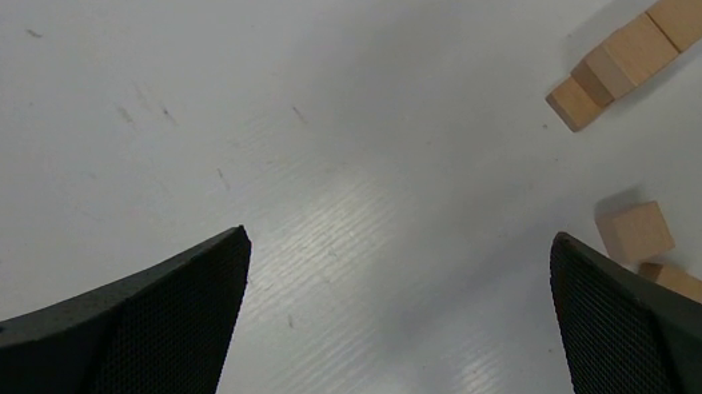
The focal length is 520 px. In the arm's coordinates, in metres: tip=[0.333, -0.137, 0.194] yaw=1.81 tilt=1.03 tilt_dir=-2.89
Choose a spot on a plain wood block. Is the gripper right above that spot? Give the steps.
Plain wood block: pixel (637, 52)
Going straight down, the gripper lands at: (414, 248)
Error right in the image ≈ 0.118 m
Error up in the image ≈ 0.102 m
Image right, in the arm's axes = (cos(yaw), sin(yaw)) = (cos(1.81), sin(1.81)) = (-0.237, 0.972)
Image up, in the arm's axes = (-sin(yaw), cos(yaw)) = (-0.972, -0.237)
Move = error right × image right + error up × image up = 0.118 × (-0.237, 0.972) + 0.102 × (-0.972, -0.237) = (-0.127, 0.091) m
New position = tip + move = (0.333, -0.137) + (-0.127, 0.091) = (0.206, -0.046) m
Length of the move = √((-0.127)² + 0.091²) = 0.156 m
Lined up (within 0.02 m)? 0.156 ≥ 0.02, so no
